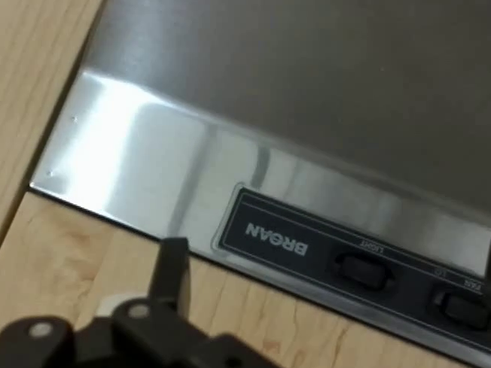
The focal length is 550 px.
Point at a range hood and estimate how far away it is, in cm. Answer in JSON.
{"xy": [386, 95], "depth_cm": 23.8}
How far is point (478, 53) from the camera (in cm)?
23.8
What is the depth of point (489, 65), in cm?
23.6
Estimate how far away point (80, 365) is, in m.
0.109
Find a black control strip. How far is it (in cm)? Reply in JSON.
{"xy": [359, 268], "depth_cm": 24.6}
